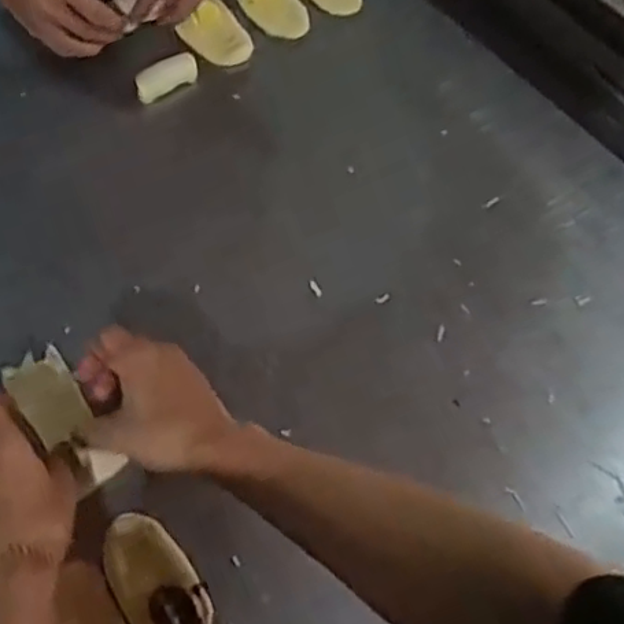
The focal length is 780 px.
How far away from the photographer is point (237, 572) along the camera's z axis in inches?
22.38

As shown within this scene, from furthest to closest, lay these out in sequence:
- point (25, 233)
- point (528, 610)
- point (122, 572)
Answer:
point (25, 233)
point (122, 572)
point (528, 610)

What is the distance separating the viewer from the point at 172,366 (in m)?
0.534

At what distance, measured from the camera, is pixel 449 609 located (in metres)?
0.414

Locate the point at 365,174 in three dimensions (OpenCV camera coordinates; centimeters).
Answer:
(4.7, -12.7, 72.2)

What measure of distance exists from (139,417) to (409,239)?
0.301 metres

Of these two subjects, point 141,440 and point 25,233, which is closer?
point 141,440

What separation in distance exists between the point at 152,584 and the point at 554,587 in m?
0.274

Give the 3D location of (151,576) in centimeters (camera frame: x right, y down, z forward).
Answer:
(-11.3, 18.3, 54.8)

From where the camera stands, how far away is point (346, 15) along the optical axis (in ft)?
2.572

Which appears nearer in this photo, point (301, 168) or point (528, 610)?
point (528, 610)

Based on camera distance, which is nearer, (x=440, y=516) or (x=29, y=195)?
(x=440, y=516)

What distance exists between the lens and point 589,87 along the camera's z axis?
0.803 m

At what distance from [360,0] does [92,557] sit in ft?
1.911

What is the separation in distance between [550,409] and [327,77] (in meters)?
0.359

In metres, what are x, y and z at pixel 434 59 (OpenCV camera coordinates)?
(0.117, -0.249, 0.776)

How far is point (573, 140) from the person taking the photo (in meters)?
0.768

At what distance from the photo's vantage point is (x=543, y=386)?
0.668 meters

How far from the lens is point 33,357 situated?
60.3cm

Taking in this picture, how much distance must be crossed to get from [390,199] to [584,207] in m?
0.172

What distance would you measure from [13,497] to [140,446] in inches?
3.50

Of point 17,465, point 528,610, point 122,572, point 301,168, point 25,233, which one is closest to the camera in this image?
point 528,610

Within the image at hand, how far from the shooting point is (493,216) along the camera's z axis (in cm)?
72.1
